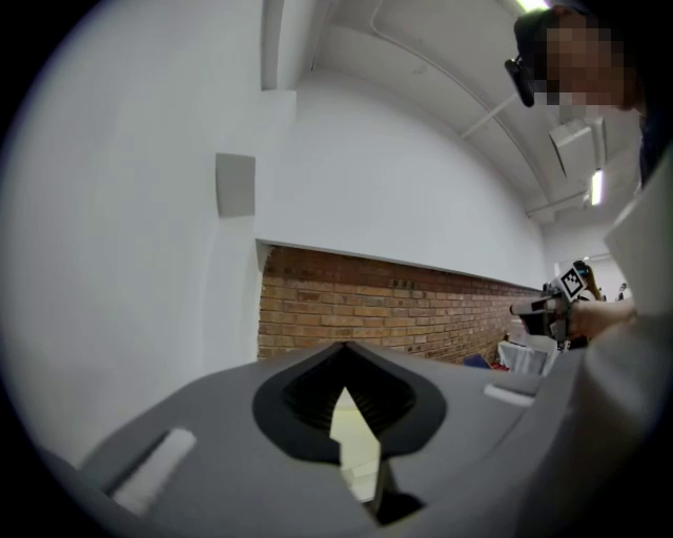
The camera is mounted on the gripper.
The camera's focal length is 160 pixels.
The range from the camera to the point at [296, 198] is 646 mm.
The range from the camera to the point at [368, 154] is 784 mm.
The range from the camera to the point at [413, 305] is 921 mm.
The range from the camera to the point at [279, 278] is 738 mm.
